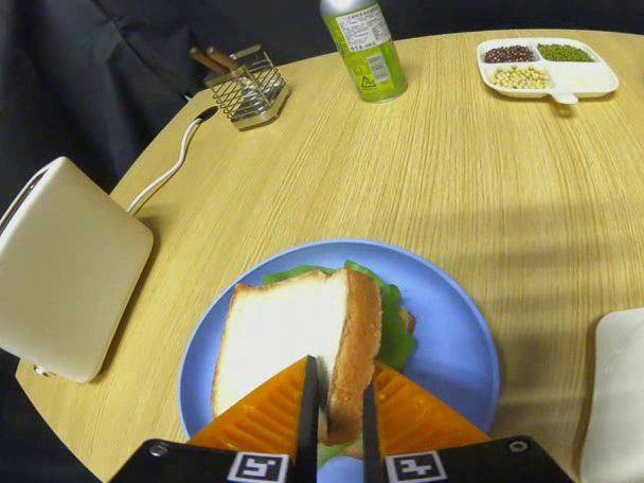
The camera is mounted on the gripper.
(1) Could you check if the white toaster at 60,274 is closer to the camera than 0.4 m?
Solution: Yes.
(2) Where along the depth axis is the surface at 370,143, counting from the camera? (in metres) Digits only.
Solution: 0.348
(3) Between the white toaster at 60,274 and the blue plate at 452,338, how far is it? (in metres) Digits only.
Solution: 0.329
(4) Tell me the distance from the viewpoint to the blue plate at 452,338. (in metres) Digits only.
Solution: 0.182
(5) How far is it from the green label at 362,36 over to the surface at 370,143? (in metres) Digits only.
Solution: 0.136
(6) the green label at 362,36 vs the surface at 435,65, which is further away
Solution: surface at 435,65
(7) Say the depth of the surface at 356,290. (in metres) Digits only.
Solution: 0.148
